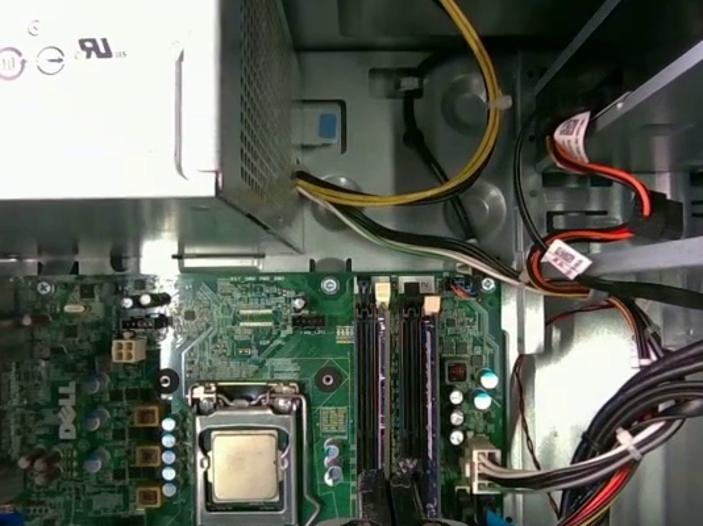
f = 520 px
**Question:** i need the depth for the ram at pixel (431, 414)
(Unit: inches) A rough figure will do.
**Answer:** about 9 in

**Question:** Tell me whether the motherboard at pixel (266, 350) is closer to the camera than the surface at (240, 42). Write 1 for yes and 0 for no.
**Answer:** 0

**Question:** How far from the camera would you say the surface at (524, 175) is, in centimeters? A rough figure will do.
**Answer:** about 25 cm

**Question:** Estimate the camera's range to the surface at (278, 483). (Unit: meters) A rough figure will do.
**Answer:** about 0.23 m

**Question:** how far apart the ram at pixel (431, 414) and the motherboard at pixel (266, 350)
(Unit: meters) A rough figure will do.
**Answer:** about 0.08 m

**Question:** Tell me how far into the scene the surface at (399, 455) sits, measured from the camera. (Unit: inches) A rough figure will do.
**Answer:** about 9 in

